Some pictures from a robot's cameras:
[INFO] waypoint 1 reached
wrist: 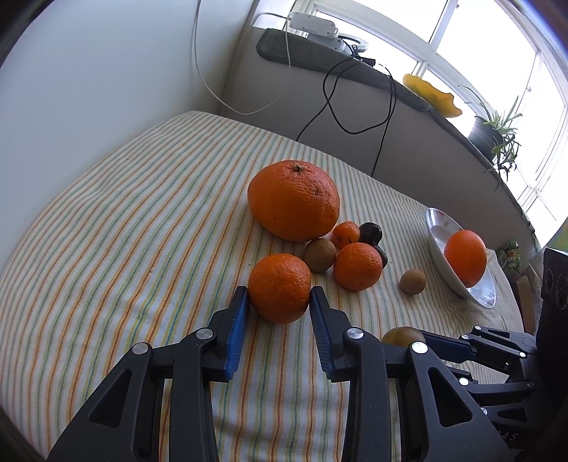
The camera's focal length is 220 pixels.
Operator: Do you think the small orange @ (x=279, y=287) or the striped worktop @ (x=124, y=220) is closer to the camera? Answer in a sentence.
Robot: The nearer one is the small orange.
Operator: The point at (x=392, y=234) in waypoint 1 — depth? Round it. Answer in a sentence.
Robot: Its depth is about 0.24 metres.
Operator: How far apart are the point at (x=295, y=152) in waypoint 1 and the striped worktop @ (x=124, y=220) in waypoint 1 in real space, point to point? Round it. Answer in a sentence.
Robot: The distance is about 0.24 metres.
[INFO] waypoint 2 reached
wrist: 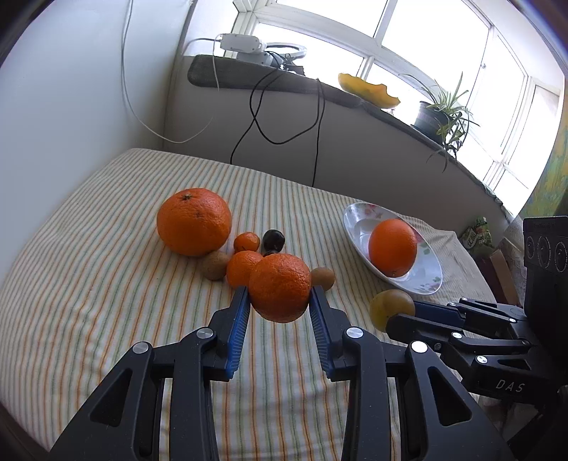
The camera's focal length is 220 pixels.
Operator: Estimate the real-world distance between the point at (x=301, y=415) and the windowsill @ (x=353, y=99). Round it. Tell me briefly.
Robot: ~0.58 metres
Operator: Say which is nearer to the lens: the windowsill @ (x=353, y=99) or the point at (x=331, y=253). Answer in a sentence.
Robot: The point at (x=331, y=253) is in front.
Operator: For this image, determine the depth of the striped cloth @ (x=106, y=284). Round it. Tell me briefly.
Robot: 0.14 metres.
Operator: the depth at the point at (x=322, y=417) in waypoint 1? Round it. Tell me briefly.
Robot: Maybe 0.09 metres.
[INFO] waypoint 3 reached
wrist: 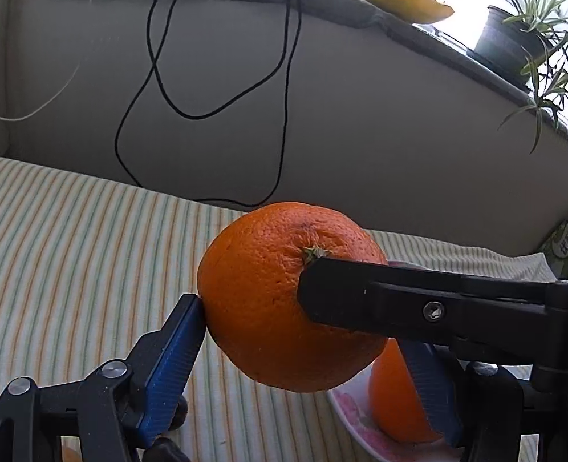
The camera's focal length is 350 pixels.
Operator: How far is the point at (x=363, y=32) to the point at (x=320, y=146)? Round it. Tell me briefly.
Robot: Just about 0.17 metres.
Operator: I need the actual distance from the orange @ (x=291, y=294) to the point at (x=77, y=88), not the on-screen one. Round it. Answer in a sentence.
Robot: I'd say 0.43 metres.
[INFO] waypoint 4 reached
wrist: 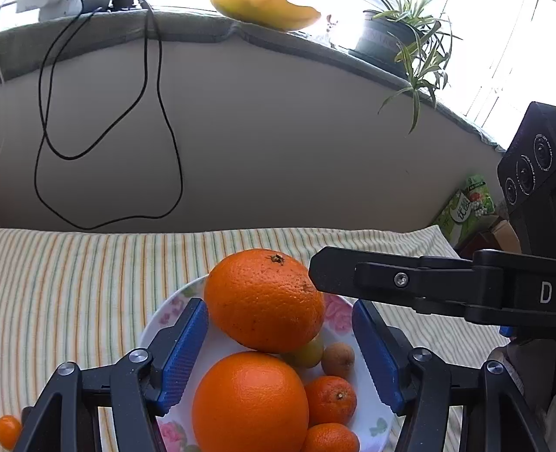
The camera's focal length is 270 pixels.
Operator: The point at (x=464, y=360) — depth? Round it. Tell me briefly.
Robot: 0.22 metres or so.
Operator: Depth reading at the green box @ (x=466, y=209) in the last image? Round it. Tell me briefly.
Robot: Close to 0.65 metres.
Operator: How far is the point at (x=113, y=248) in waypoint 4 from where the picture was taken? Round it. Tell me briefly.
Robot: 0.21 metres, roughly.
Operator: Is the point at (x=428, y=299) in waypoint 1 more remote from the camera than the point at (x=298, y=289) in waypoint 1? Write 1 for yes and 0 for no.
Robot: 1
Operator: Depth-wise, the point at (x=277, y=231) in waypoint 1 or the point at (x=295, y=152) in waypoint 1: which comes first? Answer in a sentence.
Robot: The point at (x=277, y=231) in waypoint 1 is nearer.
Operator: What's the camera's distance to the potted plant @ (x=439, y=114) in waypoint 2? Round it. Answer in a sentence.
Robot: That's 0.43 metres.
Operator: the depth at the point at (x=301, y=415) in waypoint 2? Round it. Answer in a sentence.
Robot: I'd say 0.12 metres.
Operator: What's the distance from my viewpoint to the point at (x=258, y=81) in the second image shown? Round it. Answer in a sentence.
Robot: It's roughly 0.40 metres from the lens.
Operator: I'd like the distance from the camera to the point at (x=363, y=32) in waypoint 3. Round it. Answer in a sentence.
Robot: It's roughly 0.37 metres from the lens.
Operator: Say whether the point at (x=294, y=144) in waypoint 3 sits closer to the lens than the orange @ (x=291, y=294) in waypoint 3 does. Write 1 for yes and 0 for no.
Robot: 0
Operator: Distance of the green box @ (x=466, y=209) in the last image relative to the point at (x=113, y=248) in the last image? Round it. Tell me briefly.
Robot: About 0.84 metres, straight-line.
